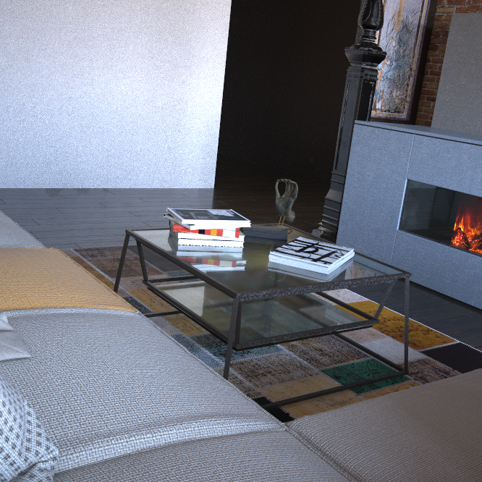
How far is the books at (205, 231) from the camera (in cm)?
240.3
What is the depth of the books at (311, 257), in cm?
233.6
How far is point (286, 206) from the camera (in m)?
2.667
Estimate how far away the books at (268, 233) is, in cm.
262.0
